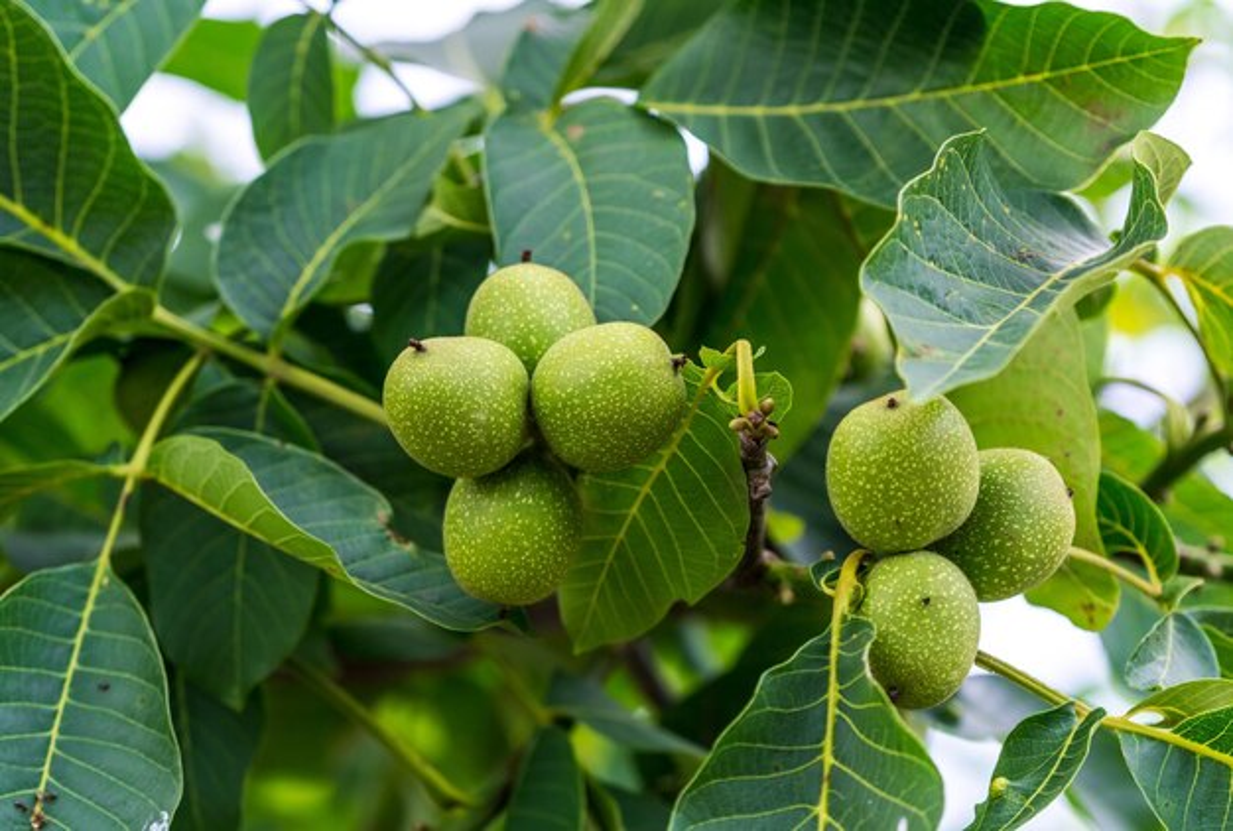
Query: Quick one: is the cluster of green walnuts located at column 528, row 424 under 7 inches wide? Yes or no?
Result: yes
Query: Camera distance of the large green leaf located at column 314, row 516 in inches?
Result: 26.4 inches
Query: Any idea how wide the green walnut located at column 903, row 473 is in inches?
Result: 1.7 inches
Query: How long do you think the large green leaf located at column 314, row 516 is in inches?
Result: 4.4 inches
